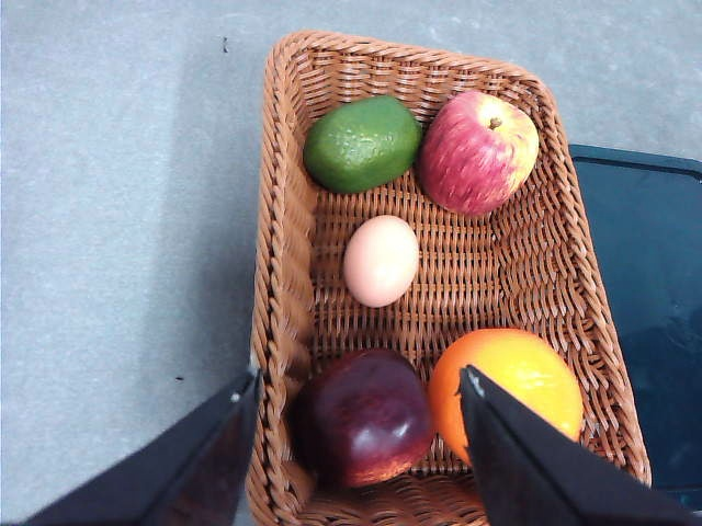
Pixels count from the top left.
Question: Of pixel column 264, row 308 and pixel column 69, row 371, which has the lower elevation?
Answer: pixel column 69, row 371

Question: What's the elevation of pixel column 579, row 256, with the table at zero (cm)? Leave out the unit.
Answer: 6.2

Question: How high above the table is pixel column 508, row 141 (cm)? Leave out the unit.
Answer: 8.2

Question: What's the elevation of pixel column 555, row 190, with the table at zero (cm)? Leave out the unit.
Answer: 5.7

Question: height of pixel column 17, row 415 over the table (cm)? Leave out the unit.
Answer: 0.0

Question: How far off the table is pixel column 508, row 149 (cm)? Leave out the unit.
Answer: 8.1

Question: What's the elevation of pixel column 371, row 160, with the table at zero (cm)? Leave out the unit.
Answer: 5.6

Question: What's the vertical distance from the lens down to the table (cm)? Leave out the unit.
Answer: 29.6

